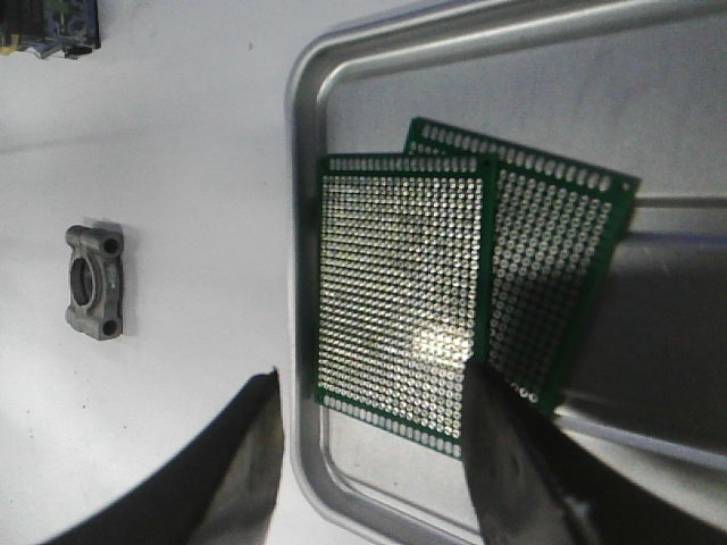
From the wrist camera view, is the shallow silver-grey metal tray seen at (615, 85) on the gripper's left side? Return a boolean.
false
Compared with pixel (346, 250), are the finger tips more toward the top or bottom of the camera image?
bottom
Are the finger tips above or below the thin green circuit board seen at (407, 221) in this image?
below
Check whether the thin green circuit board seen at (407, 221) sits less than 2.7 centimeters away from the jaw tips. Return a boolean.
false
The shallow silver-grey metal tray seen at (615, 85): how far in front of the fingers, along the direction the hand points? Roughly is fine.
3 centimeters
